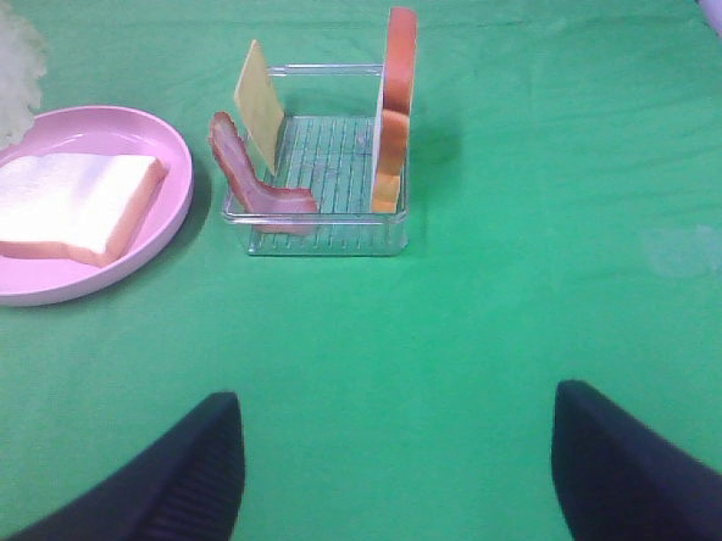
> If the bacon @ (x=259, y=198) slid into the bread slice @ (x=71, y=206), which way would the bread slice @ (x=71, y=206) get knocked from the camera's view, left or right?
left
> If the photo were mistakenly rotated 180 degrees and then flipped left-to-right, which side of centre would the bread slice @ (x=71, y=206) be on, left or right?
left
